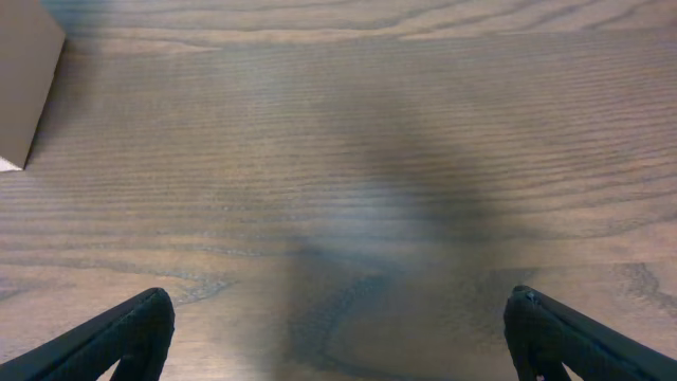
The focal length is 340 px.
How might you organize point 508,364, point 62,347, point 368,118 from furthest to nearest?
point 368,118
point 508,364
point 62,347

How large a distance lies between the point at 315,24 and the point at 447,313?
0.759 ft

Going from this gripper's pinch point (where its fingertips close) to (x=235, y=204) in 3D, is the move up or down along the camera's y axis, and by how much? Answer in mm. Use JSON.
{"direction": "up", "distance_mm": 26}

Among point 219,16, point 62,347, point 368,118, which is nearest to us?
point 62,347

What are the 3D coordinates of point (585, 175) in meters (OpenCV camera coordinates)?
(0.150, -0.008, 0.204)

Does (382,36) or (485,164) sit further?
(382,36)

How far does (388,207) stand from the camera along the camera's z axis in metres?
0.198

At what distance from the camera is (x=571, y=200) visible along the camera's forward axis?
19.6cm

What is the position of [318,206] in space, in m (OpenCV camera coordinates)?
(-0.010, 0.010, 0.200)

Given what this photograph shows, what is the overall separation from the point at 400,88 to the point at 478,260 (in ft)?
0.417

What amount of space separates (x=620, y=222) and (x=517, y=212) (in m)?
0.056

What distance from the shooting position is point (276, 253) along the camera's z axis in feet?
0.616

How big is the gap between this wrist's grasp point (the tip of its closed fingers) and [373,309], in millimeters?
84

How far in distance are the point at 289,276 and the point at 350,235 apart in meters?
0.040

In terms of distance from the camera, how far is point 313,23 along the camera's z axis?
0.275 meters

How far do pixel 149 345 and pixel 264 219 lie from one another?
0.114m

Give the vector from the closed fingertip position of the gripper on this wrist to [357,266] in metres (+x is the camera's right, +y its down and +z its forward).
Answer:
(0.012, 0.006, 0.088)

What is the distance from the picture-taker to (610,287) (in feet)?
0.569

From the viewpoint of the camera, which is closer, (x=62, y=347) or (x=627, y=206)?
(x=62, y=347)

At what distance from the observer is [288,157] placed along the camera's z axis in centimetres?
21.6

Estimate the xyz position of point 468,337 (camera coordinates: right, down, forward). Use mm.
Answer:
(64, 72, 165)

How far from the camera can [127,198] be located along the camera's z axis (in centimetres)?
20.6

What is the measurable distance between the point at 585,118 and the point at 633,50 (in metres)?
0.082

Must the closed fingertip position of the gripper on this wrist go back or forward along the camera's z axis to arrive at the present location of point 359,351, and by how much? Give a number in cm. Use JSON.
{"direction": "forward", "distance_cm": 6.9}

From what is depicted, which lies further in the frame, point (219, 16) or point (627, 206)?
point (219, 16)

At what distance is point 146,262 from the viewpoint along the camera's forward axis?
7.38 inches

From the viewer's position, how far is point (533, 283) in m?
0.176
